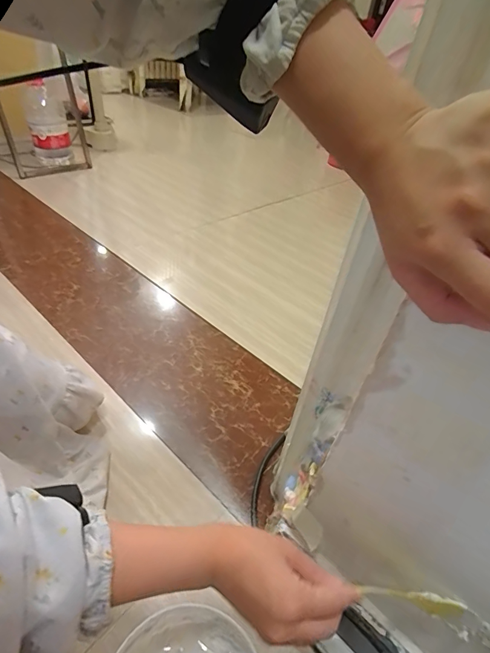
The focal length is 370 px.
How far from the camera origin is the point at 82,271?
1025 millimetres

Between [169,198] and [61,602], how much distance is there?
1455mm

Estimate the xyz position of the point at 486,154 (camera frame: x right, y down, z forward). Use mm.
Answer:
(100, -71, 152)

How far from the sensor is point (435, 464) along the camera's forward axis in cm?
27.7

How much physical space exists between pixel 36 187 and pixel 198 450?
4.350ft

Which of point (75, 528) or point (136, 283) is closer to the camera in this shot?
point (75, 528)

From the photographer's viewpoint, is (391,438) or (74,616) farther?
(391,438)

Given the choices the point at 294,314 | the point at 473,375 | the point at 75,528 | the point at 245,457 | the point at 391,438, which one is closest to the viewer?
the point at 473,375

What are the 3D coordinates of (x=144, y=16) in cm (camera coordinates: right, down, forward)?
(-5.9, -18.3, 21.5)

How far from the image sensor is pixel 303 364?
0.84m

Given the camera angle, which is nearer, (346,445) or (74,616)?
(74,616)

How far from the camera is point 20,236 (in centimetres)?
112.5

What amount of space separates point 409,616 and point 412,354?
30.7 centimetres

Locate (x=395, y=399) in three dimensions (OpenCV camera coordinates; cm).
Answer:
(11.5, 5.6, 28.0)

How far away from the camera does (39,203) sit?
4.304ft

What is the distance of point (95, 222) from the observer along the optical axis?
52.70 inches

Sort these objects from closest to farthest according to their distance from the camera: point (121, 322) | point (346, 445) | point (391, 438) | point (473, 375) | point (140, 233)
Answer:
1. point (473, 375)
2. point (391, 438)
3. point (346, 445)
4. point (121, 322)
5. point (140, 233)

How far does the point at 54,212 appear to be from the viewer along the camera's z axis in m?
1.26

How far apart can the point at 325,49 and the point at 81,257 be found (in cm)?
102.2

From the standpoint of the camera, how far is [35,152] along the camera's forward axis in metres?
1.54

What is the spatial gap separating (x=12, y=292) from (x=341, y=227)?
1.19m

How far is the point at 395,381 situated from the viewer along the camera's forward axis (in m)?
0.27

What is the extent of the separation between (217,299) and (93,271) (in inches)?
14.25
